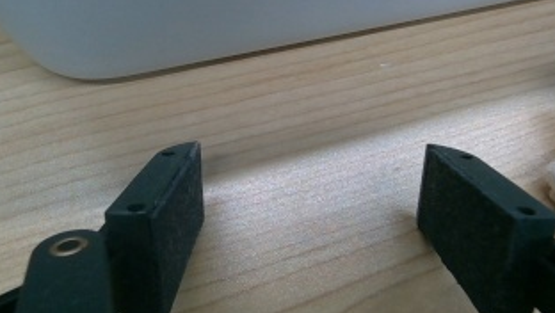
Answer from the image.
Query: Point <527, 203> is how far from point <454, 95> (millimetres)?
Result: 71 mm
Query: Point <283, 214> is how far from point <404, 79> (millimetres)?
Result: 65 mm
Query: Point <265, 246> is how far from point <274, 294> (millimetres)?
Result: 13 mm
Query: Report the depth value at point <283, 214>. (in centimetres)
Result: 10.9 cm
